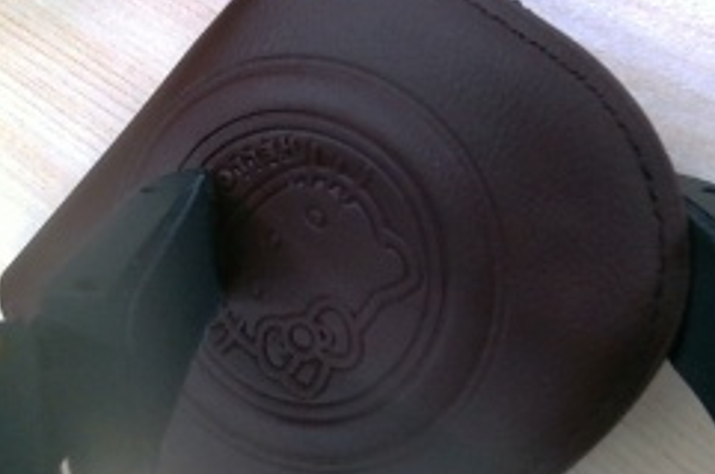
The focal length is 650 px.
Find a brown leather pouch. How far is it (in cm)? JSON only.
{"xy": [455, 253], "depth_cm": 9.3}
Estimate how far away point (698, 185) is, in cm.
9.6
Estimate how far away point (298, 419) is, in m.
0.103
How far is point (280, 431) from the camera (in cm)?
10.4
